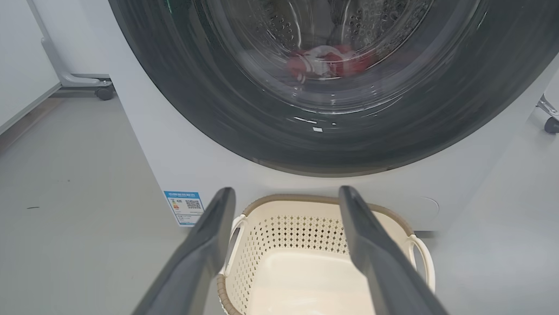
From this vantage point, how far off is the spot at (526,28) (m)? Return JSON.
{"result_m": 0.267}
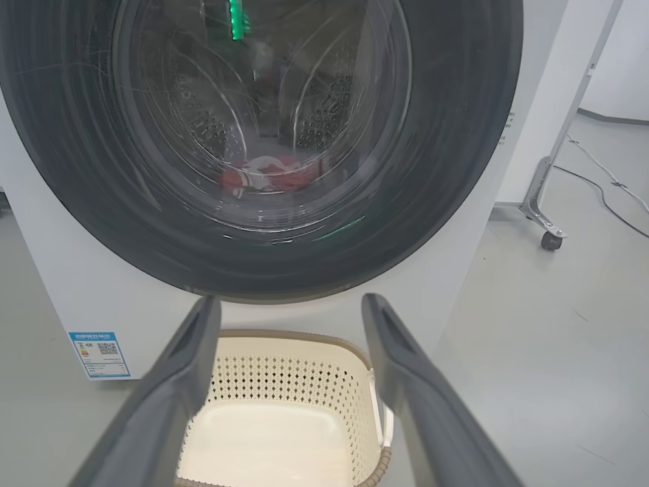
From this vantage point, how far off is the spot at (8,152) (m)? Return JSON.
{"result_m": 0.356}
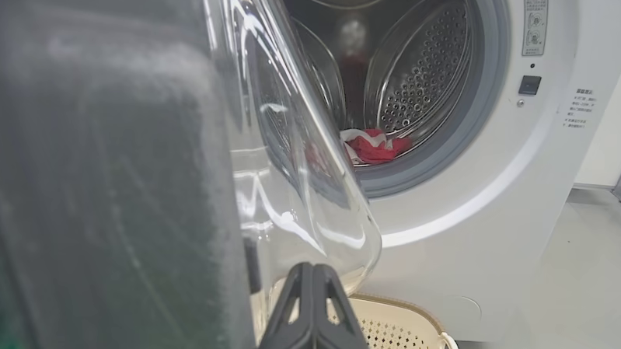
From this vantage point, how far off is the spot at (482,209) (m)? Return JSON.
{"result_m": 0.521}
